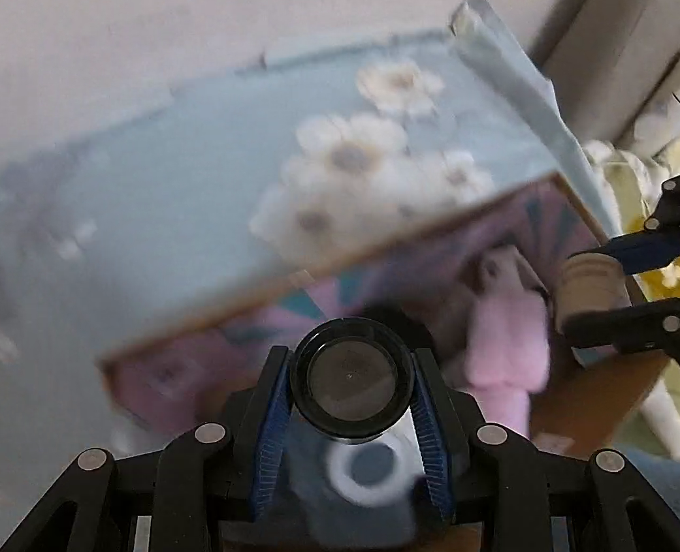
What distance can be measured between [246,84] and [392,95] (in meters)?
0.139

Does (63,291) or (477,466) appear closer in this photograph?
(477,466)

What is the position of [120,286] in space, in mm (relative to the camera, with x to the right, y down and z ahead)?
(-153, 7, 251)

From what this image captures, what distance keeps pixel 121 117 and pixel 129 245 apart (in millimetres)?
140

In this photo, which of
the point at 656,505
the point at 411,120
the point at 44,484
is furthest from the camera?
the point at 411,120

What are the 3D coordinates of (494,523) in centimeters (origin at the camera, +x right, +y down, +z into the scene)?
(2.6, 4.2, 5.5)

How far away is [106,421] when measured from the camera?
215 mm

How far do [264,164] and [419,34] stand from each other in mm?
274

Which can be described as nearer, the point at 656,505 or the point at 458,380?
the point at 656,505

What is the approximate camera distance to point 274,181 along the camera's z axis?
30.1 cm

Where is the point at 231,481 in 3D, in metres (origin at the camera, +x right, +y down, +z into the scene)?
(-0.022, 0.041, 0.071)

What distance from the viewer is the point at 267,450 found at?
0.281 feet

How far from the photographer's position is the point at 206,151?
304 millimetres

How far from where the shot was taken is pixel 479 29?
1.337 ft

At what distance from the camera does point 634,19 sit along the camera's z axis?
1.162 feet

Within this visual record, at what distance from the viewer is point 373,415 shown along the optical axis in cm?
11.0

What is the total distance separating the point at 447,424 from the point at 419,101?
0.346m

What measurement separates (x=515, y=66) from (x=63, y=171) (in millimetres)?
494

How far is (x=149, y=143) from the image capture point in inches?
11.83

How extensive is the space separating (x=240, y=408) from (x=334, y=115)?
11.79 inches

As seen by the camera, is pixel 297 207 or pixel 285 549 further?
pixel 297 207

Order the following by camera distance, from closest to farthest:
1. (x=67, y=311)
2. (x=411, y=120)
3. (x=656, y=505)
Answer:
(x=656, y=505) → (x=67, y=311) → (x=411, y=120)

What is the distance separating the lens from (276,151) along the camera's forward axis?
1.024 ft
